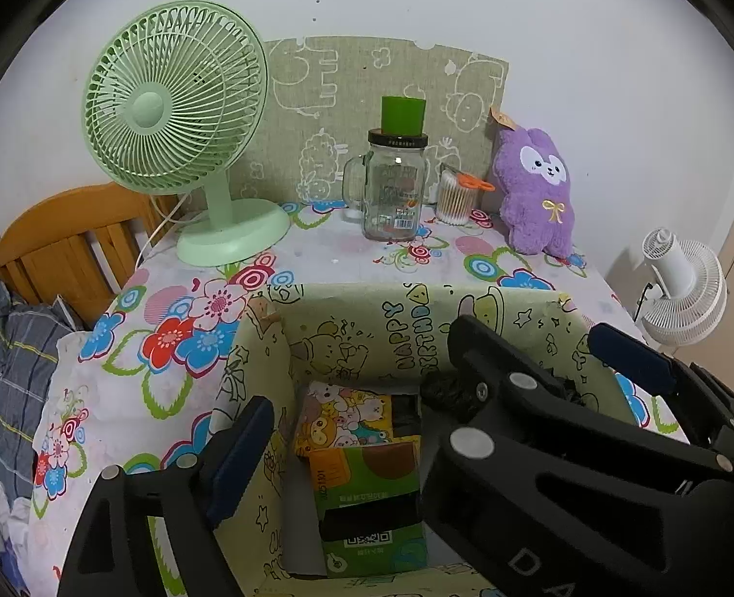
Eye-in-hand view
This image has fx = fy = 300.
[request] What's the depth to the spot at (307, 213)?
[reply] About 45cm.
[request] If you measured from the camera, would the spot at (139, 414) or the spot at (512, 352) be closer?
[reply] The spot at (512, 352).
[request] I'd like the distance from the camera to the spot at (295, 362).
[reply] About 19cm.
